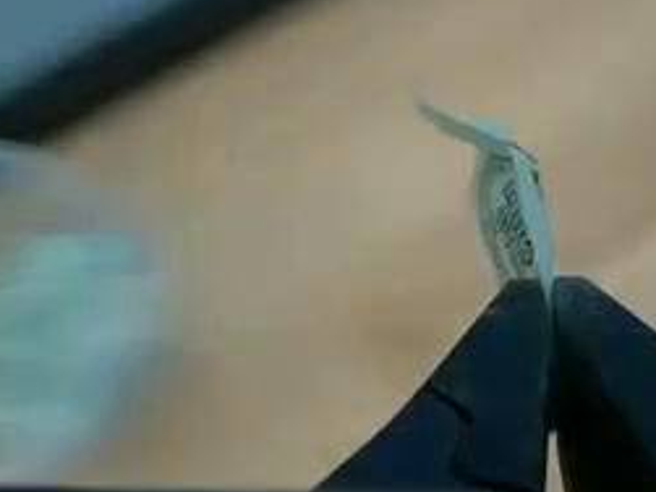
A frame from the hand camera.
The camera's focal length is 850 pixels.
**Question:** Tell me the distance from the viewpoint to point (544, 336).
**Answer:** 8.4 centimetres

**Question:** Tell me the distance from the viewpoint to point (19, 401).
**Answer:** 28.0 centimetres

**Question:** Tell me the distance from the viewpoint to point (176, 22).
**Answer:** 30.7 centimetres

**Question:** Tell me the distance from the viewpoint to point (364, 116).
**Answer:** 29.5 centimetres

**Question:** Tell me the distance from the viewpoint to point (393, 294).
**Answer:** 27.2 centimetres

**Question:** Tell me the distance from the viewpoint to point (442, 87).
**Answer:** 29.3 centimetres

